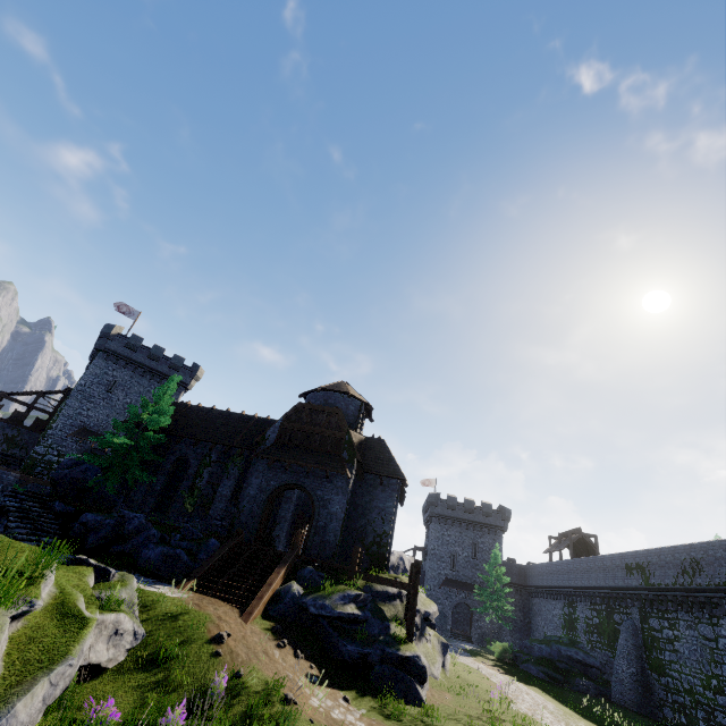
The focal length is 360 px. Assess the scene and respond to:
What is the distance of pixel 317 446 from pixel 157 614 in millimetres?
12911

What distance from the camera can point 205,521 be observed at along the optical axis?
23891 mm

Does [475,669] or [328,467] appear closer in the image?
[328,467]

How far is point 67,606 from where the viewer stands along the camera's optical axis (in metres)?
7.76

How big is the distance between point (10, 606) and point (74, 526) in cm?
1398

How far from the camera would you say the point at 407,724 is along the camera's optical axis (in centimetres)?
1193

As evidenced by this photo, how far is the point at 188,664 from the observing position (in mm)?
9891

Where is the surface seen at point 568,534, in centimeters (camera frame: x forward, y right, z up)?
(4197, 2380, -1987)

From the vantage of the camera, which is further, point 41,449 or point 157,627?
point 41,449

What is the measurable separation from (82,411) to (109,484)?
22.1 metres

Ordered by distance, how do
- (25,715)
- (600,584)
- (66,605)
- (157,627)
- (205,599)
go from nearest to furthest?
(25,715) → (66,605) → (157,627) → (205,599) → (600,584)

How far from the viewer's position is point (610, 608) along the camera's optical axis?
31.7 metres

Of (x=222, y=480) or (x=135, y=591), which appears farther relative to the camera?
(x=222, y=480)

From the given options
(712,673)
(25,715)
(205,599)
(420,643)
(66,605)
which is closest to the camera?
(25,715)

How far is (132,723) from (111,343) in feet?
139

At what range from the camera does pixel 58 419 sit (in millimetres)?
36875

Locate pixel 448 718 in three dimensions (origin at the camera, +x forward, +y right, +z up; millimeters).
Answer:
(13469, 3178, -13195)

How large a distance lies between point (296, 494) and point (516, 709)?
19.2 m

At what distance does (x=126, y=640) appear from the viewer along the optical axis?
9.27 metres

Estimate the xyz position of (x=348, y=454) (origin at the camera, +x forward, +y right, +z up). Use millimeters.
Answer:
(22844, -892, -5747)

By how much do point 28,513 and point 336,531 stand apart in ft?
48.1

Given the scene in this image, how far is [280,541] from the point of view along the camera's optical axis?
28.0m

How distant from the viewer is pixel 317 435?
2370 cm
